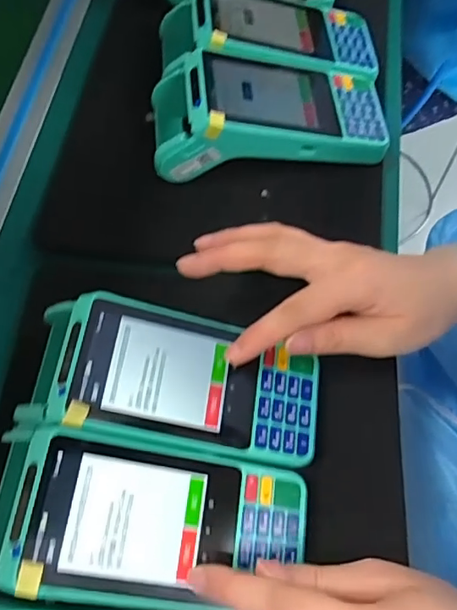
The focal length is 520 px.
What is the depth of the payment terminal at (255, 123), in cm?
38.6
